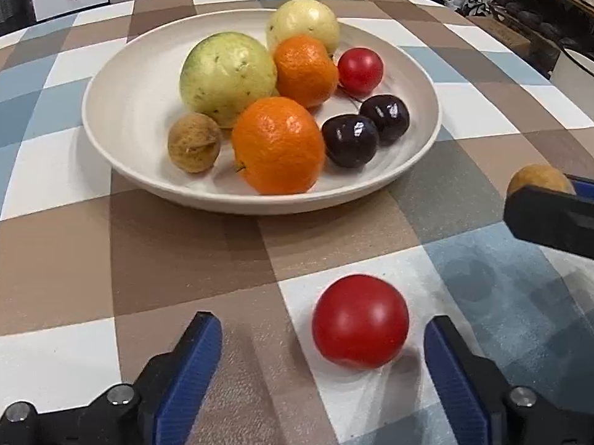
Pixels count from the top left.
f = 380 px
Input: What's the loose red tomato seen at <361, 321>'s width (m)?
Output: 0.036
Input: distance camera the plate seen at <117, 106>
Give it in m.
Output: 0.214
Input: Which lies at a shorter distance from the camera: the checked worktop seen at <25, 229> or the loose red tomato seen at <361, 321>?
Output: loose red tomato
